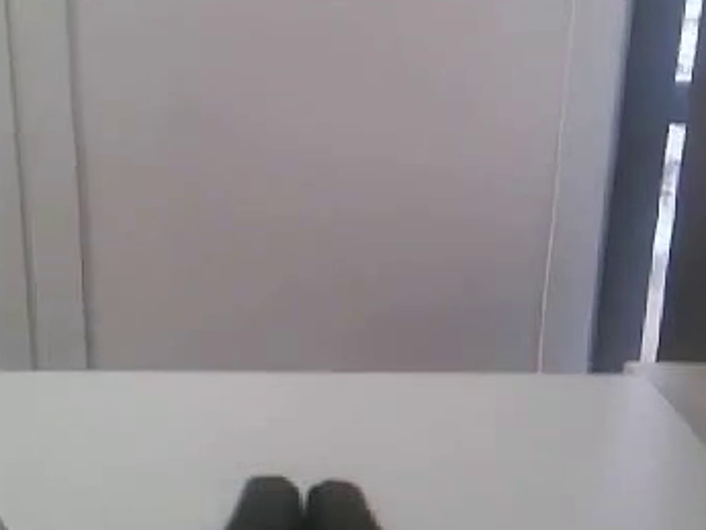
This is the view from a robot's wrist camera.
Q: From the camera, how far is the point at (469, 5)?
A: 1.044 m
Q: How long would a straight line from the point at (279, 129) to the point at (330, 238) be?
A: 0.130 m
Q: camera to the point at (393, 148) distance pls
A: 1.078 m
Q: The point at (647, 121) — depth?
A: 1.082 m
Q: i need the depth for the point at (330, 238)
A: 1.101 m
